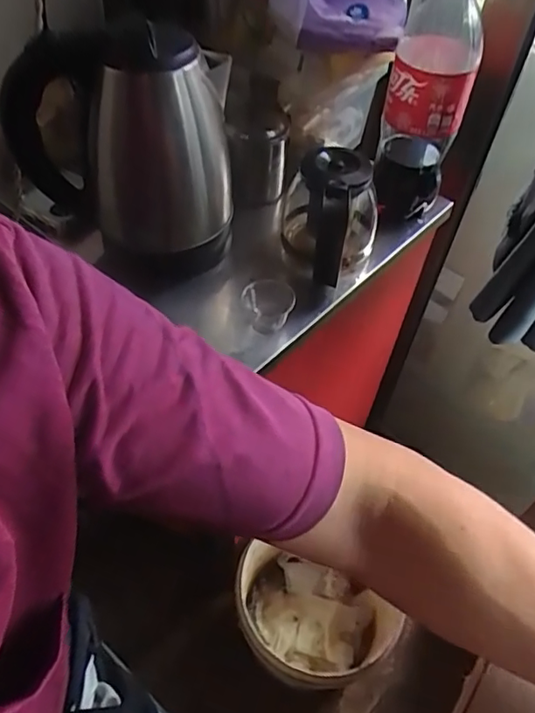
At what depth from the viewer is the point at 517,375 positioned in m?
1.224

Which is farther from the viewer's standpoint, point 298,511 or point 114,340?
point 298,511

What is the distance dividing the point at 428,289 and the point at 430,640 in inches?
25.86

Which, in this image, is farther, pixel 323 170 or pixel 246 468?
pixel 323 170

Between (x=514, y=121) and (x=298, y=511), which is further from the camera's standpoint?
(x=514, y=121)

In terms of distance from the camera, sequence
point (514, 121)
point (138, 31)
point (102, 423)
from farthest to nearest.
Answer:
point (514, 121), point (138, 31), point (102, 423)

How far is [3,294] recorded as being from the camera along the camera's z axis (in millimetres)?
216

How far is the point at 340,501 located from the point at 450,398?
3.672 ft

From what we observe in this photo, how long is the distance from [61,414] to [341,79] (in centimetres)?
50.8

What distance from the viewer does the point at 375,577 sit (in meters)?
0.324

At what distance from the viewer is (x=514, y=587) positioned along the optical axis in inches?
11.69

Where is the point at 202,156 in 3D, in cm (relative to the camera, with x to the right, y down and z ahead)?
(-6.4, -19.7, 55.5)

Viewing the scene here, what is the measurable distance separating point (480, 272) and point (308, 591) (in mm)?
707

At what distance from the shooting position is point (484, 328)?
121.5cm

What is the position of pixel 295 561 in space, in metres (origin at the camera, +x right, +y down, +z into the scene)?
(0.053, 0.386, 1.058)

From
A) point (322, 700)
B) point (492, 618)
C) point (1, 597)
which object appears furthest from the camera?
point (322, 700)

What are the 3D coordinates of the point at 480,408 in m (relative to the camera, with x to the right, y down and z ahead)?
(0.499, 0.122, 1.317)

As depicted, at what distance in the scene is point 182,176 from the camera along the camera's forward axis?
561 millimetres

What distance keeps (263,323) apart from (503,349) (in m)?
0.795

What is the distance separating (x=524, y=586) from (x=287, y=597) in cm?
82.2

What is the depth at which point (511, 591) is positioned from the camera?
11.68 inches

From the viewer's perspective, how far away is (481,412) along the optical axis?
1321mm

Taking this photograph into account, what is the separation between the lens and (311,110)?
0.644m
